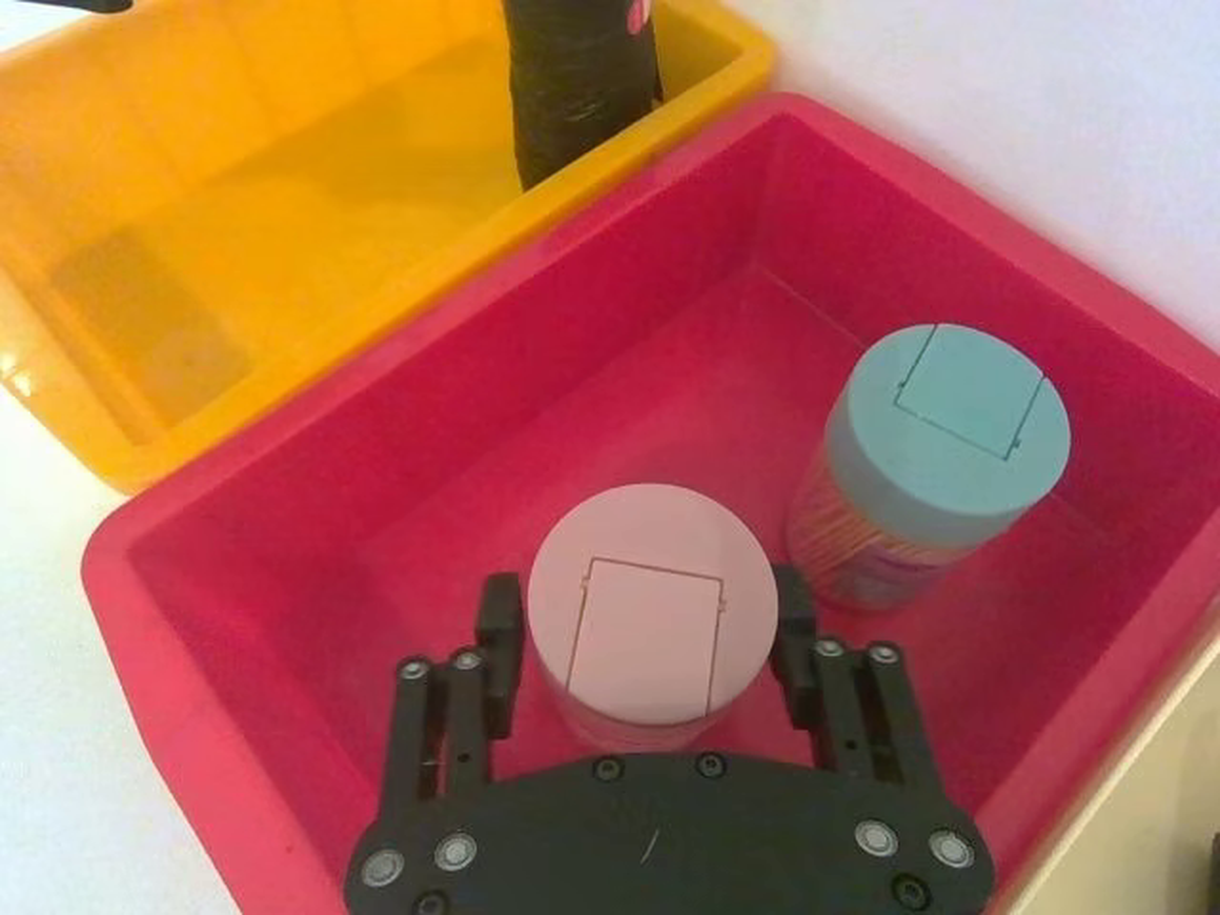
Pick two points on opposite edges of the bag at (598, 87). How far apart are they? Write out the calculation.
True size ≈ 4.8 cm
Edge pixels: (512, 95), (660, 83)
Size in pixels = √((660 - 512)² + (95 - 83)²) = 148 px
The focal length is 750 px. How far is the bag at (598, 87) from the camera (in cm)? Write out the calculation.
Distance = focal length · true size / size in pixels = 750 · 4.8 / 148 = 24.3 cm
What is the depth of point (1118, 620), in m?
0.166
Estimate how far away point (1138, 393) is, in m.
0.201
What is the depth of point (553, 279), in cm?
21.4
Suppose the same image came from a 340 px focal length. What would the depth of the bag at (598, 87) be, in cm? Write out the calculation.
Distance = focal length · true size / size in pixels = 340 · 4.8 / 148 = 11.0 cm
